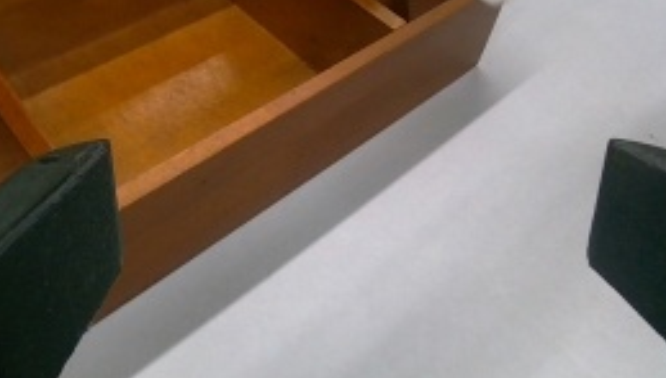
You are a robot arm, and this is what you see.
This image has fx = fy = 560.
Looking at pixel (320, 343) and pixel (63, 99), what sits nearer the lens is pixel (320, 343).
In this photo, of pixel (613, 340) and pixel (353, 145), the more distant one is pixel (353, 145).
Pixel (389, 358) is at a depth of 186 millimeters.
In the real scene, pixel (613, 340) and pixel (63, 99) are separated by 234 millimeters, point to point.
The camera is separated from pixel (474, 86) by 268 millimeters.
